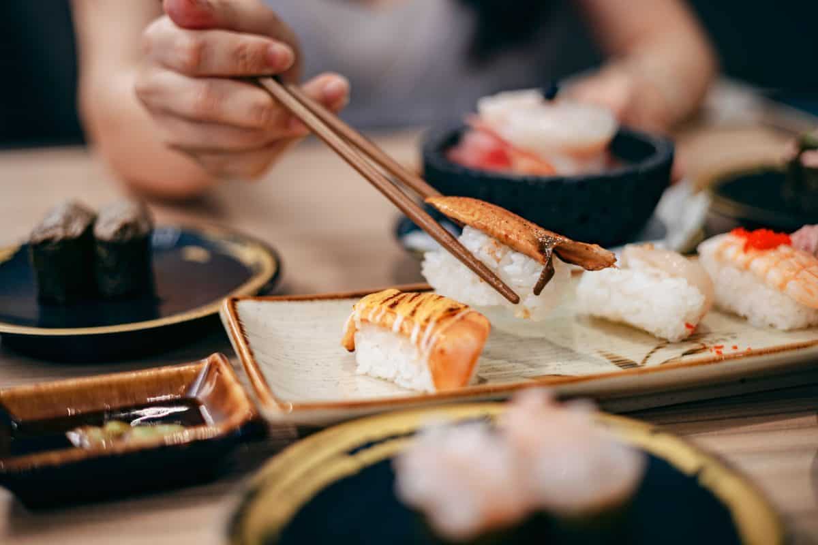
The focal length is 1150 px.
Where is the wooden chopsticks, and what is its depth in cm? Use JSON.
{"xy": [371, 152], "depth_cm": 52.9}
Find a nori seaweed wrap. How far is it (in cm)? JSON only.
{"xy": [64, 254], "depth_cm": 53.8}
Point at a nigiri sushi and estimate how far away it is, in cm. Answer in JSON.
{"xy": [510, 262], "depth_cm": 47.7}
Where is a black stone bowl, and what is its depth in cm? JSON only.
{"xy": [565, 195], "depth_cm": 54.1}
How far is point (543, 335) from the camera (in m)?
0.499
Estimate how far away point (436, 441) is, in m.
0.357
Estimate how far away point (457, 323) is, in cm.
44.6
